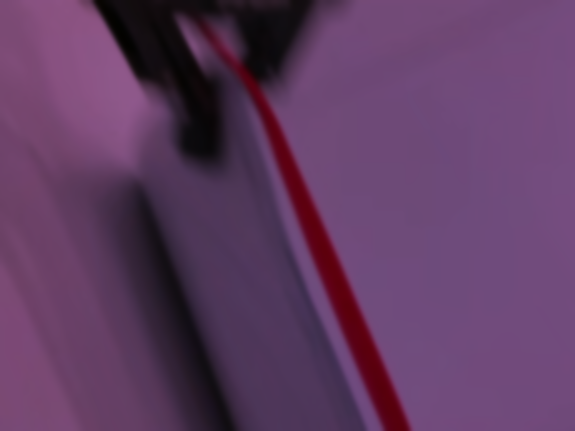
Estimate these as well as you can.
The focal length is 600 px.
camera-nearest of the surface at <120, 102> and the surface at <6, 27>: surface at <6, 27>
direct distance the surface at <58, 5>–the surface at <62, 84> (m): 0.06
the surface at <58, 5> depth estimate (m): 0.36
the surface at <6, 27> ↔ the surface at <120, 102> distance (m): 0.08
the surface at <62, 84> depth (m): 0.34
